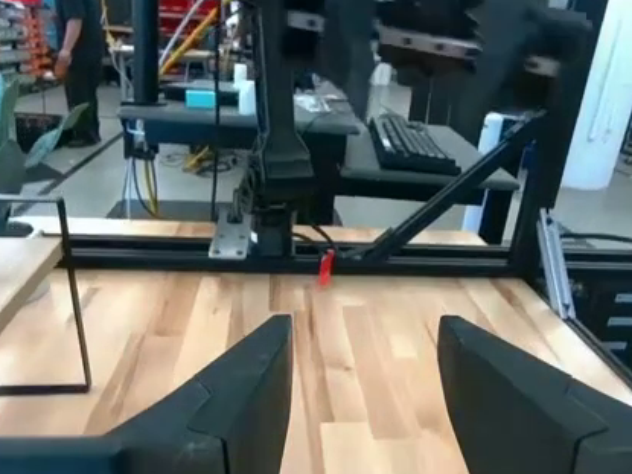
Between the point at 86,275 and the point at 437,432, which is at greater depth? Tell me briefly.

It would be the point at 86,275.

Out of the point at 527,276 and the point at 178,339, which is closer in? Tell me briefly.

The point at 178,339.

Calculate the distance from the point at 373,262 to the point at 223,256. Round it. Tell me briefly.

I get 20 cm.

I need to know which is nearer the camera, the point at 373,262 or the point at 620,125. Tell me briefly.

That's the point at 373,262.

Checking: how far is the point at 223,256 from my camera right now? Round it. Tell me briefly.

Close to 65 cm.

I'd like to know the distance between the point at 620,125 and the point at 86,275. Round it. Tell me briefly.

About 408 cm.

